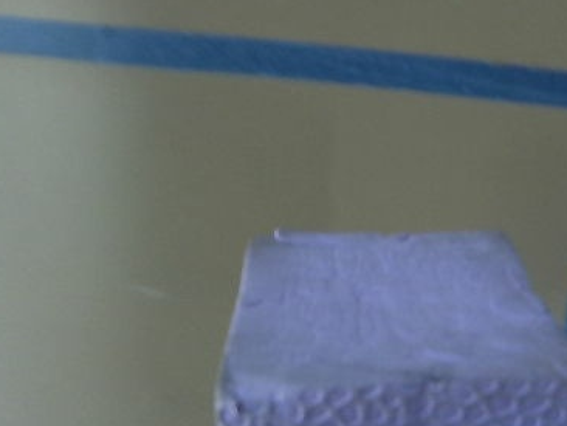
What is the depth value of the spot at pixel [558, 401]? 10.7 centimetres
Estimate the distance between the camera and the spot at pixel [70, 103]. 20.1 centimetres
What's the distance to the spot at pixel [200, 191] from the camera position? 20.8 centimetres
How much distance separates the camera from the spot at pixel [82, 257]? 22.0 centimetres
how far behind the spot at pixel [436, 121], depth-wise, is the spot at pixel [70, 423]? 5.3 centimetres
